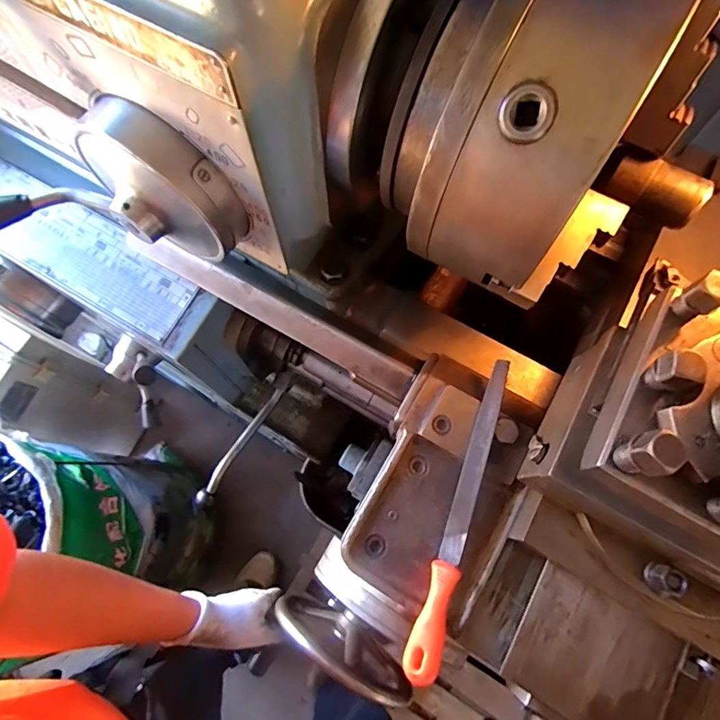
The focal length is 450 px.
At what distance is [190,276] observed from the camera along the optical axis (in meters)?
0.558

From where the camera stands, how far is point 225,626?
510 mm

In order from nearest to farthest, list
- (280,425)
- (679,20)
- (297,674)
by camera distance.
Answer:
(679,20), (280,425), (297,674)

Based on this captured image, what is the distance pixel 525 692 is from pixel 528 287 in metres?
0.327

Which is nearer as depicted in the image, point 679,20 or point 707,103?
point 679,20

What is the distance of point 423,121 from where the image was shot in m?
0.309

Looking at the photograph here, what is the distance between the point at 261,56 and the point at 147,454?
53.56 inches

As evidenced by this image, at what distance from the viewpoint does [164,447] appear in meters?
1.406

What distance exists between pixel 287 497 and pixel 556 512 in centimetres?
107.0

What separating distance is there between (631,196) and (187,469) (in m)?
1.408

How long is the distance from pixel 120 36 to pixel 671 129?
372mm

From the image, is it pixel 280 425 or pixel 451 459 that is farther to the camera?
pixel 280 425

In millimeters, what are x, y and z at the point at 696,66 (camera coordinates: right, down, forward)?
(210, -184, 280)

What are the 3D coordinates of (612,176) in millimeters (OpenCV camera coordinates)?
(191, -139, 339)

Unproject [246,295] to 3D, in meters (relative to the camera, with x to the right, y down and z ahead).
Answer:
(-0.133, -0.076, 0.527)

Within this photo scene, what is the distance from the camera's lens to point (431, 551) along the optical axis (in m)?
0.416

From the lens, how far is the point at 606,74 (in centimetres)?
24.4

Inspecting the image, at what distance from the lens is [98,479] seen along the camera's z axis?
0.890 metres

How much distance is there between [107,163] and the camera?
0.409 metres

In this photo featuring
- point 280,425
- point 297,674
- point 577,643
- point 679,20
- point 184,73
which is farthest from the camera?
point 297,674

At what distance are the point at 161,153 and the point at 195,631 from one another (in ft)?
1.590

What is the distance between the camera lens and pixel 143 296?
575 mm

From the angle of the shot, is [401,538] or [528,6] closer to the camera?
[528,6]
